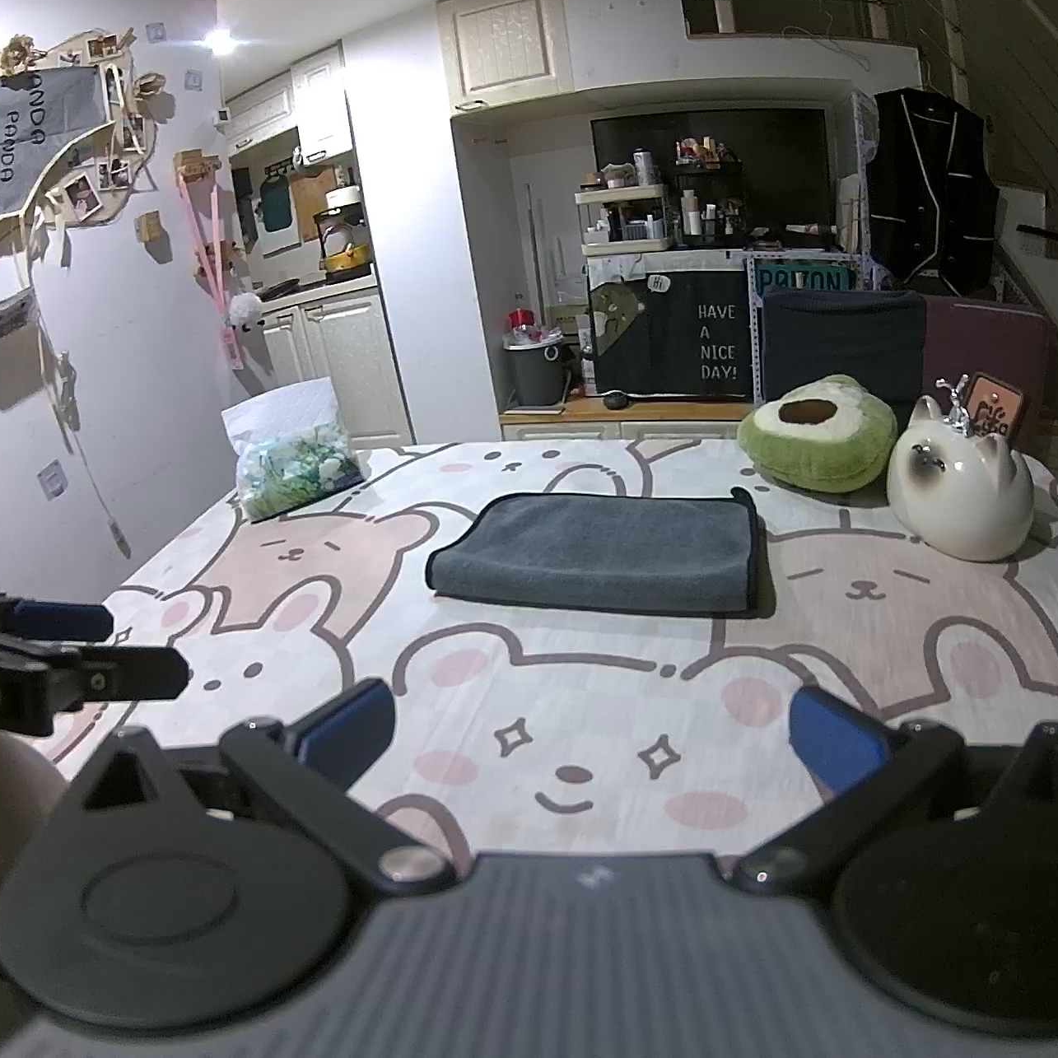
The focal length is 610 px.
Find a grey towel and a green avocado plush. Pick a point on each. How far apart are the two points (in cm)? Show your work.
Grey towel: pixel (546, 550), depth ≈ 58.0 cm
Green avocado plush: pixel (825, 439), depth ≈ 58.5 cm
Gap across the image ≈ 30.2 cm
Depth gap = 58.5 − 58.0 = 0.5 cm
Distance = √(gap across the image² + depth gap²) = √(30.2² + 0.5²) = 30.2 cm
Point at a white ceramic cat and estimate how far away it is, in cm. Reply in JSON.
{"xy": [962, 491], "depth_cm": 48.0}
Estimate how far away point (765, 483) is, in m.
0.674
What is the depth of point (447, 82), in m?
1.703
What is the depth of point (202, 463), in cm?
110.9
